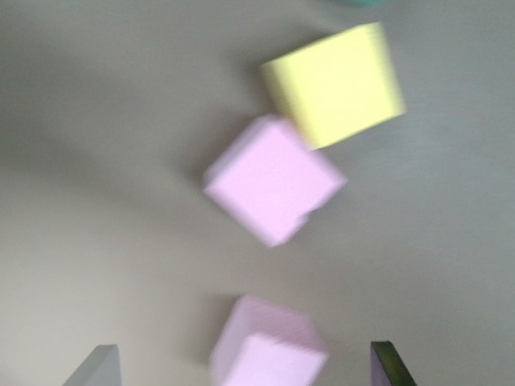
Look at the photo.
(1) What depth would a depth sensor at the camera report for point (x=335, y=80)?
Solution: 255 millimetres
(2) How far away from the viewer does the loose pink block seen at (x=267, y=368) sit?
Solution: 302 millimetres
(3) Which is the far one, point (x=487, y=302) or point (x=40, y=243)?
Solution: point (x=487, y=302)
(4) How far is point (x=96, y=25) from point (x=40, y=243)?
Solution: 160 millimetres
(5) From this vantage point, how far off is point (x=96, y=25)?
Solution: 286 millimetres
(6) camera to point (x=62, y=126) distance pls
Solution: 298 millimetres
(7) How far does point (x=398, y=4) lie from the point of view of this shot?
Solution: 306 millimetres
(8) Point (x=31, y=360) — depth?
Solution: 339 millimetres
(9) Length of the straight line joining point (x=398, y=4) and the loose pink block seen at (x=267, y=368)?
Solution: 280 millimetres
